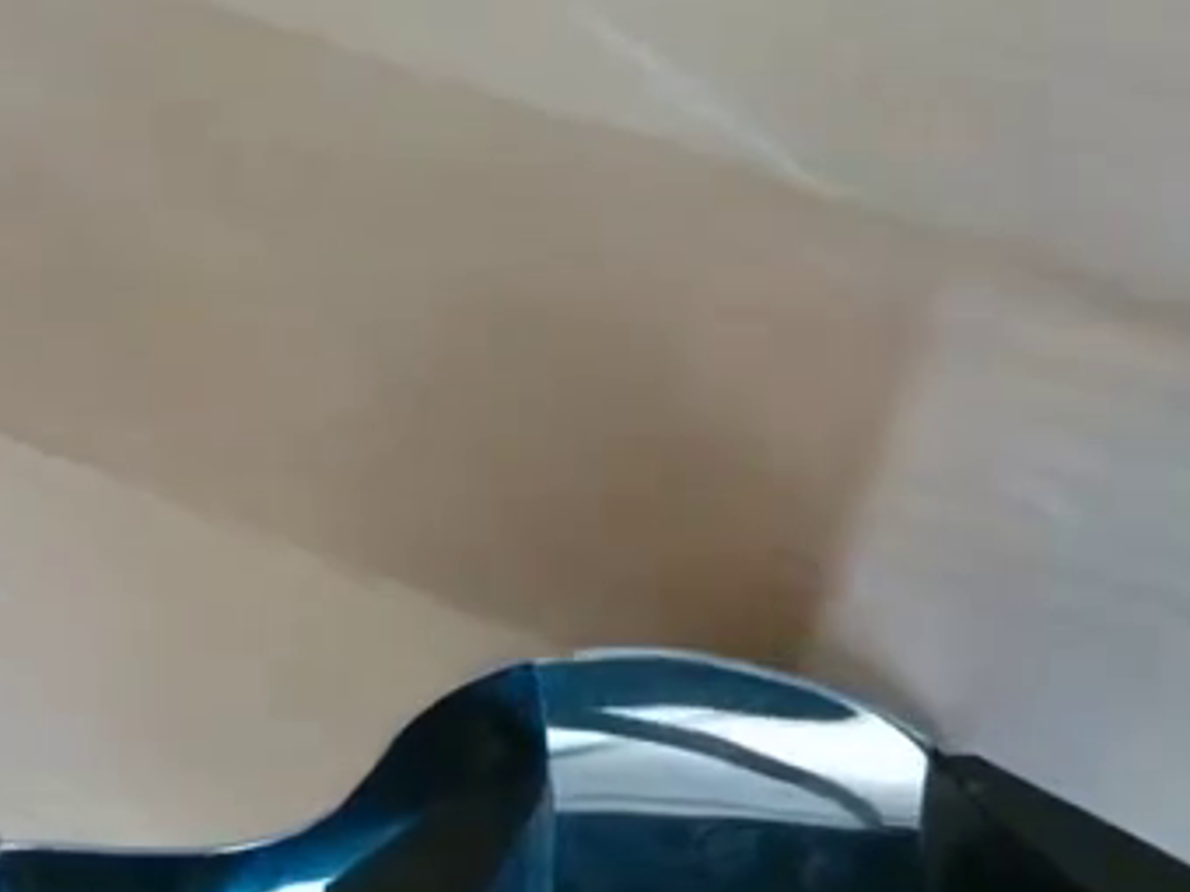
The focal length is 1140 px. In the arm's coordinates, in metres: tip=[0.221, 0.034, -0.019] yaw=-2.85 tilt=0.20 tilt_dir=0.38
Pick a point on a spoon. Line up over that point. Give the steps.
Spoon: at (694, 844)
Spot straight below the gripper: (762, 800)
Offset right in the picture ≈ -0.006 m
Offset up in the picture ≈ -0.001 m
Picture right, in the arm's axes = (cos(yaw), sin(yaw)) = (cos(-2.85), sin(-2.85)) = (-0.958, -0.287)
Picture up, in the arm's axes = (-sin(yaw), cos(yaw)) = (0.287, -0.958)
Move = offset right * picture right + offset up * picture up = -0.006 * (-0.958, -0.287) + (-0.001) * (0.287, -0.958) = (0.005, 0.003) m
New position = tip + move = (0.221, 0.034) + (0.005, 0.003) = (0.226, 0.037) m
Distance to move = sqrt(0.005^2 + 0.003^2) = 0.006 m
Lined up before moving (within 0.02 m)? 0.006 < 0.02, so yes
